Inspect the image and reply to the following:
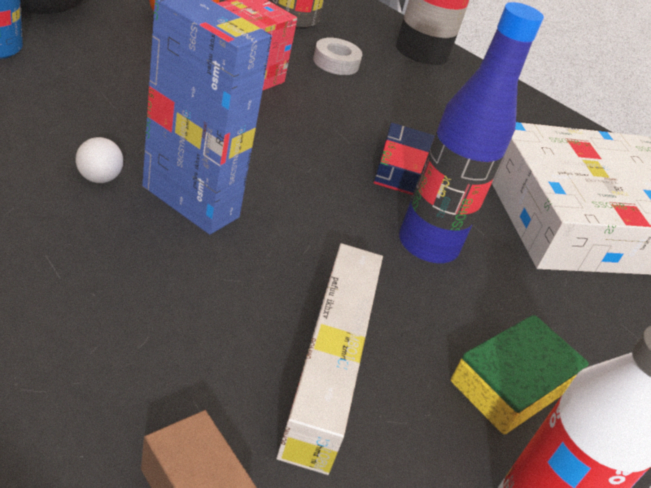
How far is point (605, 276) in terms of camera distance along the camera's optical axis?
708 millimetres

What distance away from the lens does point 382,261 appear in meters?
0.653

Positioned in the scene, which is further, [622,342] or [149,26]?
[149,26]

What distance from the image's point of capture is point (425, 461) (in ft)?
1.653

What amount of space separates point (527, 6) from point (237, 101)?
0.756ft

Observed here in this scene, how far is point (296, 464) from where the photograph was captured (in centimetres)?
47.8

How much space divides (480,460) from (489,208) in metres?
0.310

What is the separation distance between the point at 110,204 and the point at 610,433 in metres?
0.437

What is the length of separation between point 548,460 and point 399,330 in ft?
0.614

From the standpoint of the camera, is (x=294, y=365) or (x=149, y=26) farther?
(x=149, y=26)

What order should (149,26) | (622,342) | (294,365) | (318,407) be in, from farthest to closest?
(149,26) → (622,342) → (294,365) → (318,407)

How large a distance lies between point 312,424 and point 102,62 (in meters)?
0.526

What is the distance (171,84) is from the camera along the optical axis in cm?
57.5

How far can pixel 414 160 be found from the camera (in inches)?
29.13

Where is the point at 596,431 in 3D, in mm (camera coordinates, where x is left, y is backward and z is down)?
(-147, -395, 102)

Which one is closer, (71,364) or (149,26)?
(71,364)

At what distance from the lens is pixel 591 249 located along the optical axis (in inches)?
27.01

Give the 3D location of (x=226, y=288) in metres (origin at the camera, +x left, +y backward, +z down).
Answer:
(0.079, -0.586, 0.036)

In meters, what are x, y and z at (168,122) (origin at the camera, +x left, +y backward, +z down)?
(0.129, -0.597, -0.100)

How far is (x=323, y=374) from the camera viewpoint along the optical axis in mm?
483

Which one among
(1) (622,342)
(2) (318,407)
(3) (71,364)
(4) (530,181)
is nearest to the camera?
(2) (318,407)

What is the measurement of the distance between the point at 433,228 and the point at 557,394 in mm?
175

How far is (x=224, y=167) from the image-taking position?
1.927 ft
